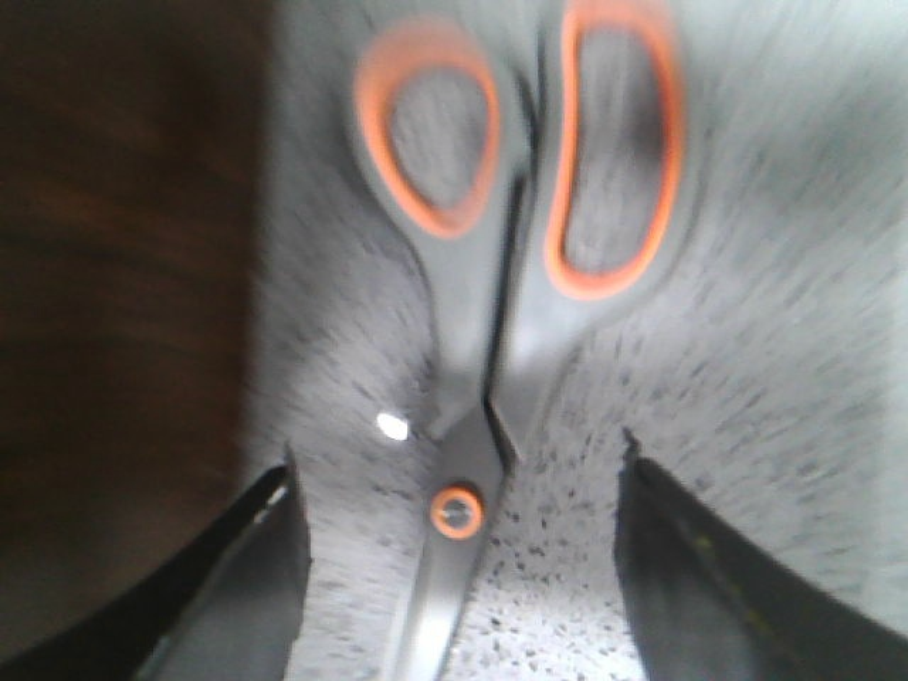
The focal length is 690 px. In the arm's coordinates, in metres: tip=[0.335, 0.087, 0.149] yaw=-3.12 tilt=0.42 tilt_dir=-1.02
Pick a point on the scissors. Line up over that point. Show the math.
Scissors: pixel (474, 353)
Spot straight below the gripper: (501, 465)
Error right in the image ≈ -0.005 m
Error up in the image ≈ 0.026 m
Image right, in the arm's axes = (cos(yaw), sin(yaw)) = (cos(-3.12), sin(-3.12)) = (-1.000, -0.022)
Image up, in the arm's axes = (-sin(yaw), cos(yaw)) = (0.022, -1.000)
Move = error right × image right + error up × image up = -0.005 × (-1.000, -0.022) + 0.026 × (0.022, -1.000) = (0.006, -0.026) m
Goal = tip + move = (0.335, 0.087) + (0.006, -0.026) = (0.341, 0.061) m
Distance to move = √(0.006² + (-0.026)²) = 0.027 m
Lined up before the move (within 0.02 m)? 0.027 ≥ 0.02, so no
